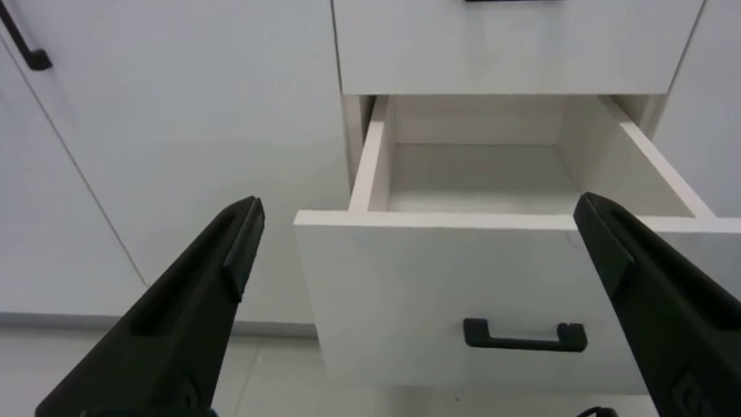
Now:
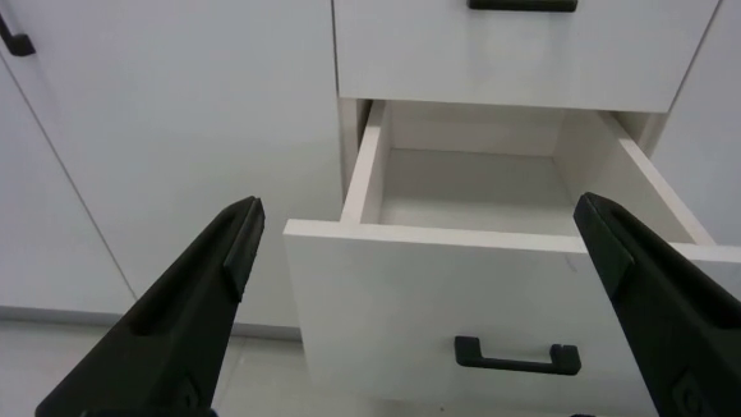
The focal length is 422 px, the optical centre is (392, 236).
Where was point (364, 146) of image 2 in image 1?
[369, 141]
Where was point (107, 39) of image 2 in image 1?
[119, 50]
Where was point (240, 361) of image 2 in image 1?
[258, 359]
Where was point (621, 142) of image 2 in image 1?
[622, 125]
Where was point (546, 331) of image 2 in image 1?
[551, 310]
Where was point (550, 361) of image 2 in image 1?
[557, 339]
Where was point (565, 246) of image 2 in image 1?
[566, 224]
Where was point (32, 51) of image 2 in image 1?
[49, 65]
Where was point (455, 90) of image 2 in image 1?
[455, 82]
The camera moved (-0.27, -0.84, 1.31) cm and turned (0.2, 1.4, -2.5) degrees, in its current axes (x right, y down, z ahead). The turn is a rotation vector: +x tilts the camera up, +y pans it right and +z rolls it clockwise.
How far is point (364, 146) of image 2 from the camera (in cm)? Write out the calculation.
Same point in image 1: (369, 141)
Lens distortion: small
Corrected for the turn = (369, 141) rotated by (-0.2, -1.4, 2.5) degrees = (363, 141)
Shift in y = 141 - 146 = -5 px, too small to triangulate
Depth by eye ≈ 48.3 cm
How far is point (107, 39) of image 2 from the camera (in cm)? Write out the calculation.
Same point in image 1: (119, 50)
Lens distortion: small
Corrected for the turn = (119, 50) rotated by (-0.2, -1.4, 2.5) degrees = (113, 37)
Shift in x = 113 - 107 = 6 px, too small to triangulate
Depth by eye ≈ 47.6 cm
